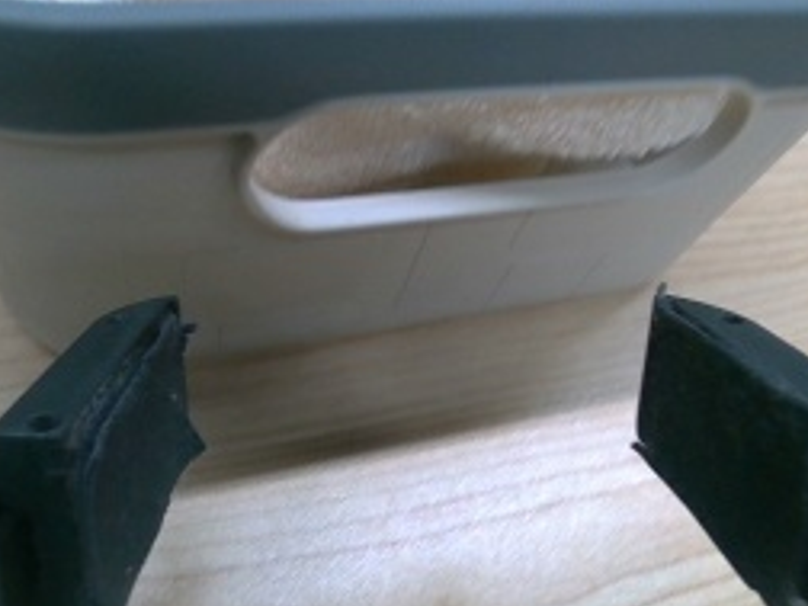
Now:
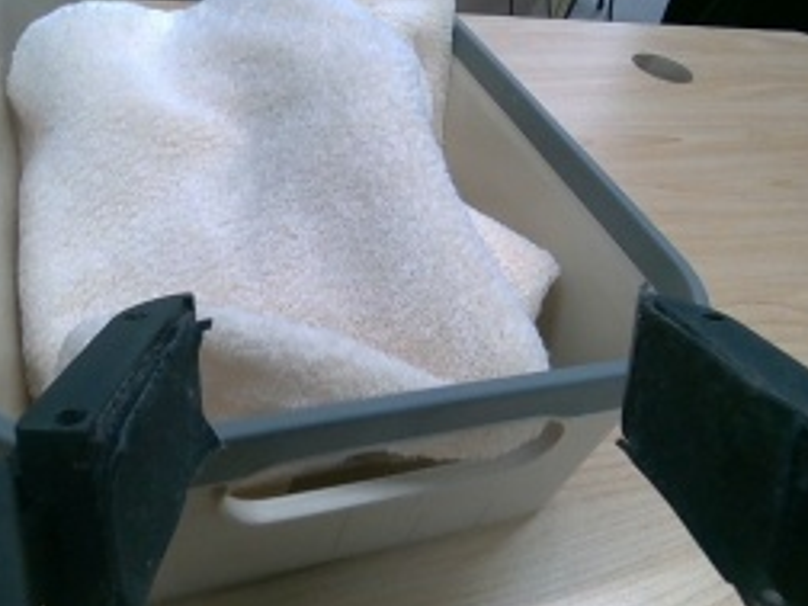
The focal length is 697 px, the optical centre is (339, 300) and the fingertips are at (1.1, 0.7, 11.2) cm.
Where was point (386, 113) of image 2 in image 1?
out of view
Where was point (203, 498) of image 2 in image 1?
[218, 178]
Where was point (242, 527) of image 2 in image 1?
[277, 236]
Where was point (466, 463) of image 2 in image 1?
[600, 169]
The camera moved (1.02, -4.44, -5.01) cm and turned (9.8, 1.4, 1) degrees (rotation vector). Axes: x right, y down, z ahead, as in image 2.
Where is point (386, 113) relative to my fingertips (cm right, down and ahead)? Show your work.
Same point in image 1: out of view, so can't triangulate
Depth by eye: about 20.4 cm
Right of the camera = (x - centre x) * depth / focal length = (386 - 339) * 20.4 / 697 = 1.4 cm
Down from the camera = (y - centre y) * depth / focal length = (113 - 300) * 20.4 / 697 = -5.5 cm
Offset = (right, down, depth) - fingertips = (1.4, -5.5, 20.4) - (1.1, 0.7, 11.2) = (0.3, -6.2, 9.2) cm
Between the fingers? no
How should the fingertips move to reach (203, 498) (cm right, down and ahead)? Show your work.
Same point in image 1: (218, 178)
Lens distortion: small
Without the rotation = (218, 178) rotated by (-9.8, -1.4, -1) degrees = (201, 300)
Disparity in y = 300 - 498 = -198 px
Pixels from centre = 300 - 300 = 0 px
Depth = (focal length * move down - pixels from centre * move ahead) / disparity = (697 * (-4.44) - 0 * (-5.01)) / (-198) = (-3094.68 - 0) / (-198) = -3094.68 / (-198) = 15.6 cm
Right of the camera = (x - centre x) * depth / focal length = (203 - 339) * 15.6 / 697 = -3.0 cm
Down from the camera = (y - centre y) * depth / focal length = (498 - 300) * 15.6 / 697 = 4.4 cm
Offset = (right, down, depth) - fingertips = (-3.0, 4.4, 15.6) - (1.1, 0.7, 11.2) = (-4.1, 3.7, 4.4) cm
Between the fingers? no
